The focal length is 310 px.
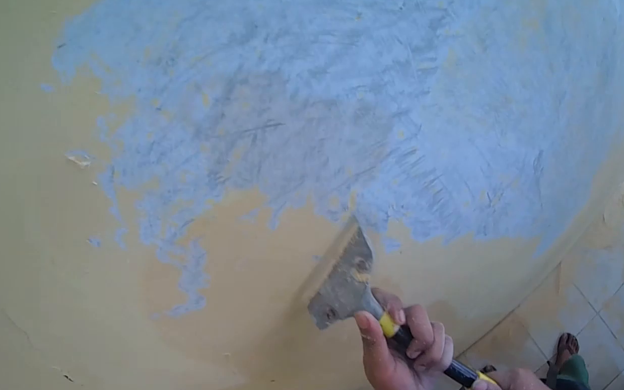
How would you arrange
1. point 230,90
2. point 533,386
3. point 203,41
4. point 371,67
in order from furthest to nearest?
1. point 533,386
2. point 371,67
3. point 230,90
4. point 203,41

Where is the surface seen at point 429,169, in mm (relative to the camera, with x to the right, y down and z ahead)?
(99, -23, 250)

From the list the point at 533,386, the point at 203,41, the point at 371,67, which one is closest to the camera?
the point at 203,41

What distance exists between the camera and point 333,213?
23.6 centimetres

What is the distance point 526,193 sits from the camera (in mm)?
371

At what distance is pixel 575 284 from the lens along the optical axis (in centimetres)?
96.5

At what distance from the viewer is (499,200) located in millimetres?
342

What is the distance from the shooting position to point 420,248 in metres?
0.329

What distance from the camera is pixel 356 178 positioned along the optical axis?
0.224 metres

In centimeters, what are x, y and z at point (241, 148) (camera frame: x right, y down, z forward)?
(-4.0, -2.7, 17.3)

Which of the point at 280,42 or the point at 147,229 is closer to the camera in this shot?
the point at 280,42

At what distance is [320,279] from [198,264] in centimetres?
11.0

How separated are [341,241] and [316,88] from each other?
0.133 meters

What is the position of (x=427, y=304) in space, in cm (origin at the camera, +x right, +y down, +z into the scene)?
(18.9, 17.7, 45.7)

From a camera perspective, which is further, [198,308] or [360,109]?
[198,308]

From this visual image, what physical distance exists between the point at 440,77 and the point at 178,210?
0.641ft

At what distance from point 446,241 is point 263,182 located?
0.822ft

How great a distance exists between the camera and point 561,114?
29.0 centimetres

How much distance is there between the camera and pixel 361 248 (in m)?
0.247

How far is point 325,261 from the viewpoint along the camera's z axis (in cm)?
26.3

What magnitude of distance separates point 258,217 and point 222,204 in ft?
0.095

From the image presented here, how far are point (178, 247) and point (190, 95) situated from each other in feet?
0.344
